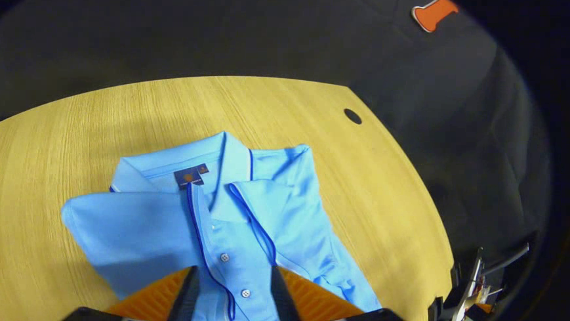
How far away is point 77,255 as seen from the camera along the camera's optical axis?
110mm

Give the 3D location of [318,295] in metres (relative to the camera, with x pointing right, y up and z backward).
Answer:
(0.025, -0.085, -0.097)

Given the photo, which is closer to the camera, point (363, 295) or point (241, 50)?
point (363, 295)

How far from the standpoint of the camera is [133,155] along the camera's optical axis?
0.693 feet

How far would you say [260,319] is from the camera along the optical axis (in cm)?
15.8

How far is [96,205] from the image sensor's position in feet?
0.459

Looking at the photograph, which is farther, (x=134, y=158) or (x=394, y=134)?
(x=394, y=134)

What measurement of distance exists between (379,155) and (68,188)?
1.829 feet

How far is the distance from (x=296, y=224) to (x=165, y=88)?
12.65 inches

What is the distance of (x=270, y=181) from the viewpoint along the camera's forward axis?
25.3cm

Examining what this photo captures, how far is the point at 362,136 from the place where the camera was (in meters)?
0.460

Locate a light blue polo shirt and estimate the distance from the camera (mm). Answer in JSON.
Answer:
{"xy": [235, 232], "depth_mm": 205}

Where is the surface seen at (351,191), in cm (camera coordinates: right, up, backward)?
(11.2, -5.4, -33.1)

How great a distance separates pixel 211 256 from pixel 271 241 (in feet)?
0.217

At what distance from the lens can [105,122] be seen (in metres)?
0.218

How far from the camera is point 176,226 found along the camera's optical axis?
17.7 cm

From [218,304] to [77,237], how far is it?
16.5 centimetres

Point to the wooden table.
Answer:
(32, 159)

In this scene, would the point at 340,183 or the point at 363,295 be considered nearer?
the point at 363,295
